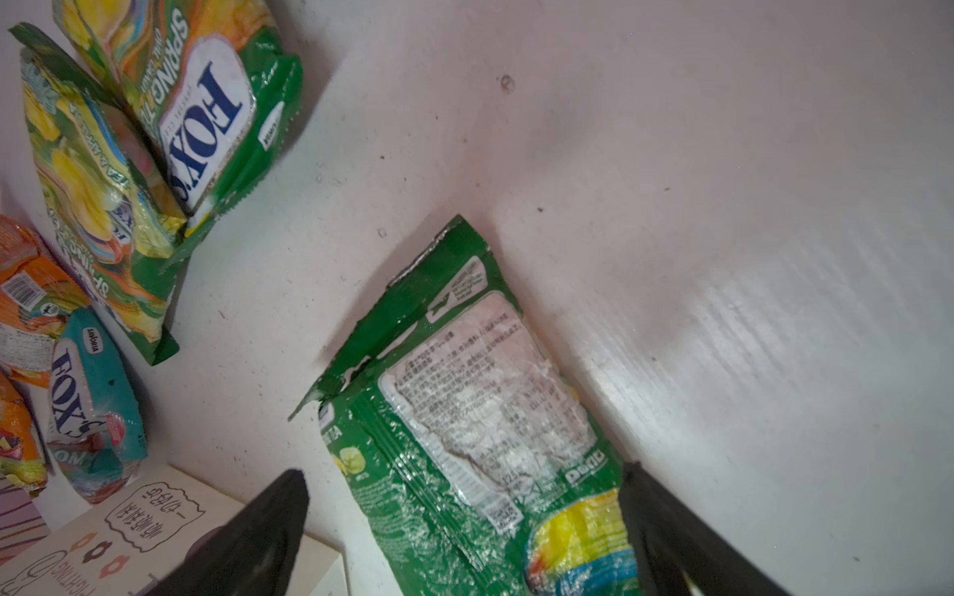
* **the green snack packet located at (114, 212) side relative to gripper (left/right):** Left.
* **the green snack packet located at (114, 212) forward offset from the gripper tips along the approach axis:** 12.6 cm.
